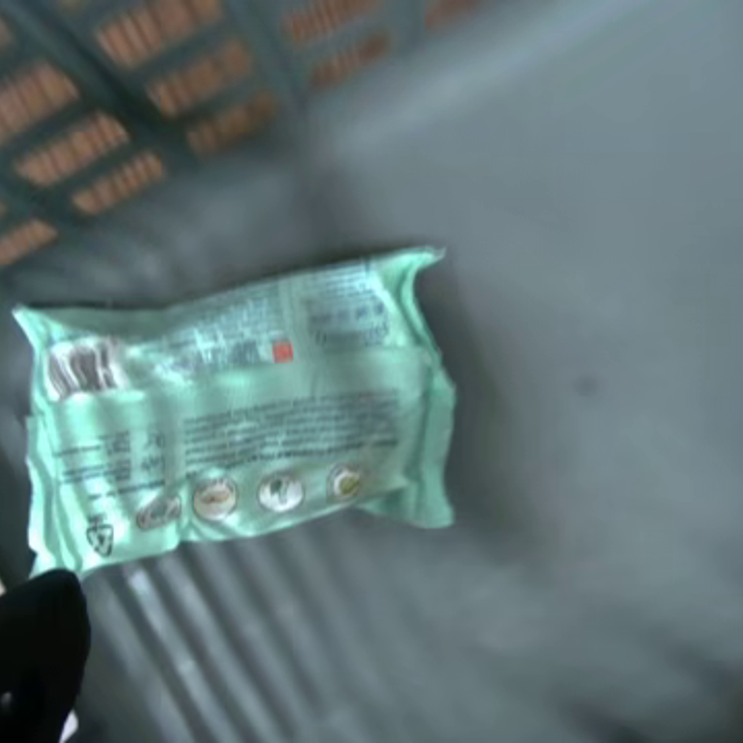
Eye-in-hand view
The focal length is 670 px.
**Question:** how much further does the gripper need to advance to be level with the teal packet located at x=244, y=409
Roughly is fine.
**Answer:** 0.09 m

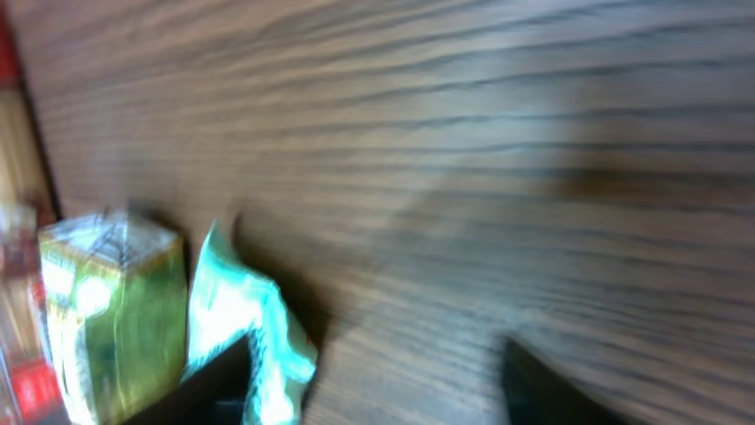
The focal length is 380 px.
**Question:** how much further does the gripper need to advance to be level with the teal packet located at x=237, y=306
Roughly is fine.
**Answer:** 0.06 m

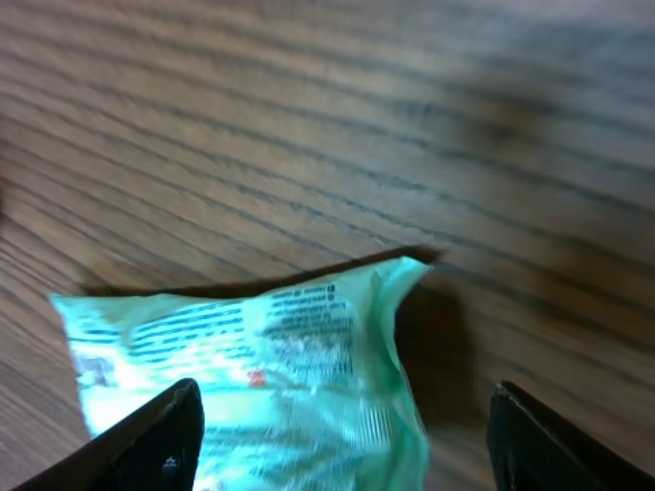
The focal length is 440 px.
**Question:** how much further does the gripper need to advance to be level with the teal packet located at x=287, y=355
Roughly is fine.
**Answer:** 0.03 m

